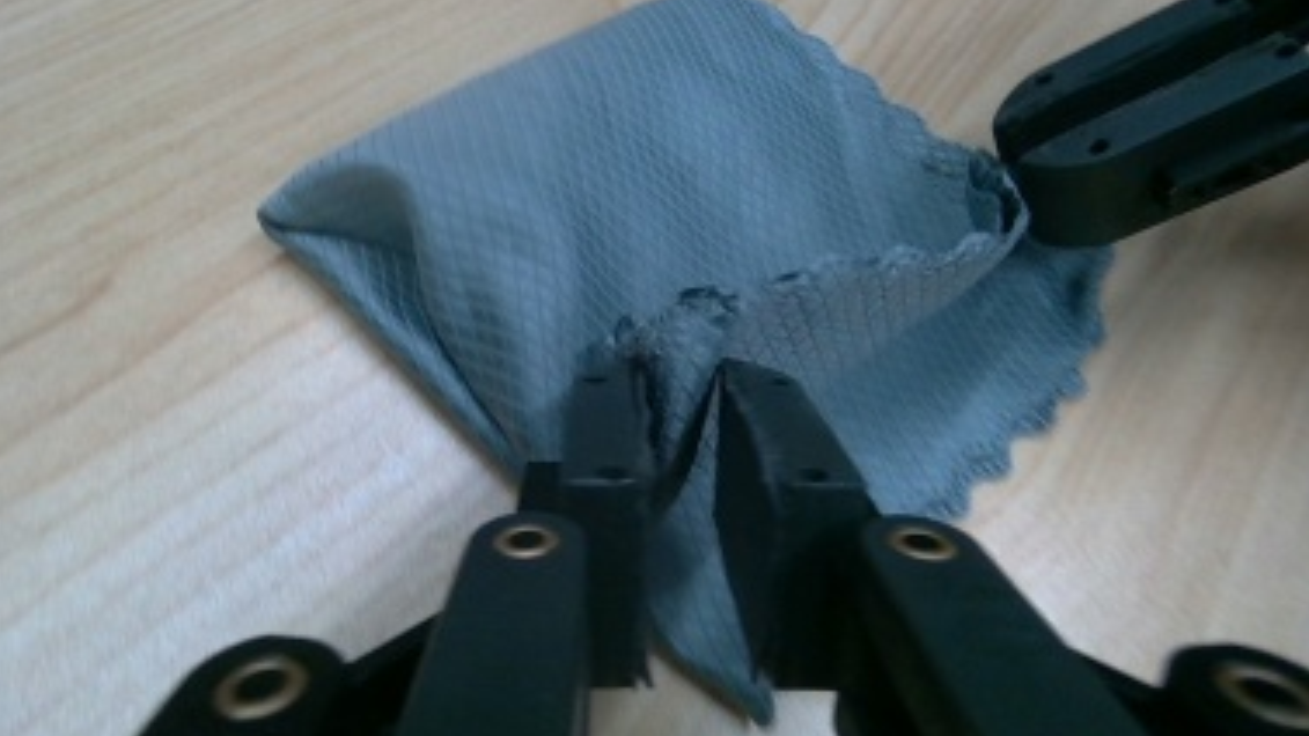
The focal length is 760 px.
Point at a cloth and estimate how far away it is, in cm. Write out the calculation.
Location: (668, 199)
Edge pixels: (490, 74), (951, 516)
Size in pixels = sqrt((951 - 490)^2 + (516 - 74)^2) = 639 px
Real size ≈ 10.9 cm
Distance = focal length * real size / size in pixels = 760 * 10.9 / 639 = 13.0 cm
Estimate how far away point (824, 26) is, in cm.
19.3
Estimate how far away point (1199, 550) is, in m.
0.132
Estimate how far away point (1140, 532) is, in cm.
13.2
